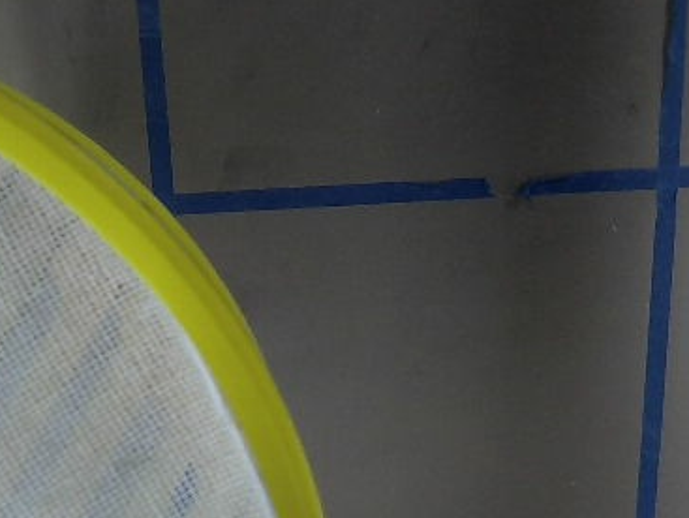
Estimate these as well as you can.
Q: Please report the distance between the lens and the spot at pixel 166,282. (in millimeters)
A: That's 129 millimeters.
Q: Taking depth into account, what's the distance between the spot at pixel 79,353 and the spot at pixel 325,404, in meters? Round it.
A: Estimated: 0.27 meters.
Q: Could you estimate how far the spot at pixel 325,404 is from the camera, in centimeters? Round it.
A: Around 43 centimeters.
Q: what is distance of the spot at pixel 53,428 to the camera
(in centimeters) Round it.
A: Roughly 17 centimeters.
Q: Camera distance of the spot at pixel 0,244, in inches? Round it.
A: Roughly 7 inches from the viewpoint.
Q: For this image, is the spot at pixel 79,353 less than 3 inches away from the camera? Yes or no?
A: no
